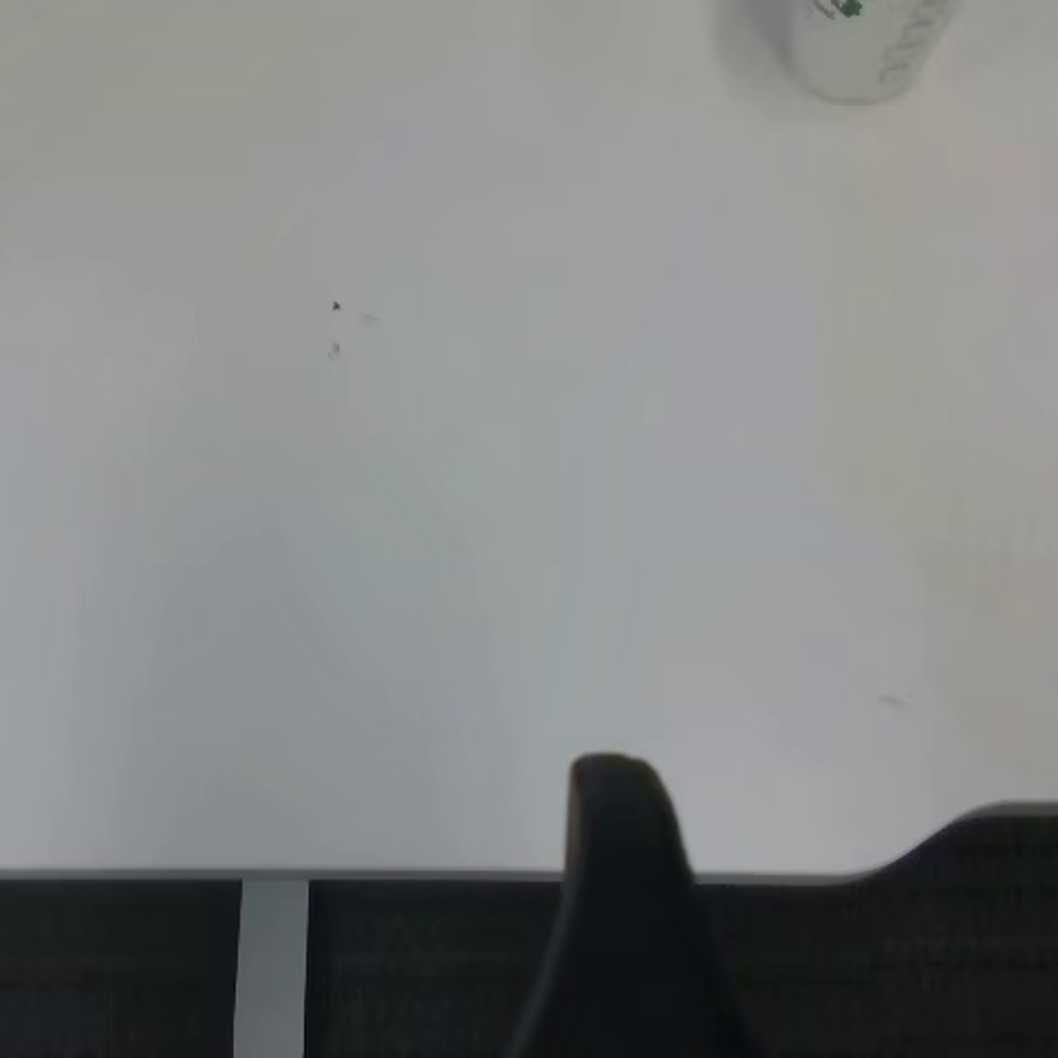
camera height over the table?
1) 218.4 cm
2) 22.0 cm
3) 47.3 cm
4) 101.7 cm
3)
